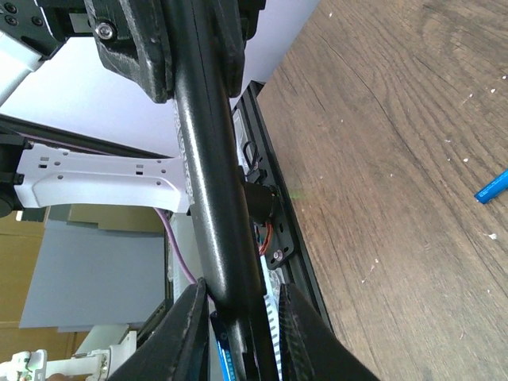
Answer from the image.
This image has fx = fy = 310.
Tell me how far the end effector's fingertips are from the blue battery located at <498, 186>. Roughly is fine. Tell me briefly.
Answer:
Estimated at 243 mm.
